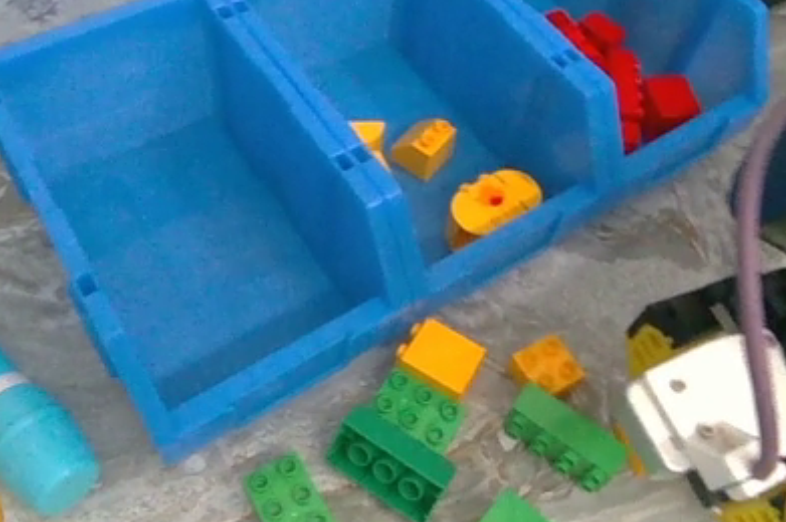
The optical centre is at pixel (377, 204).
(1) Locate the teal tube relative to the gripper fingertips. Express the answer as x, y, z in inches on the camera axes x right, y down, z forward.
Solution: (-6.7, 3.4, 11.5)
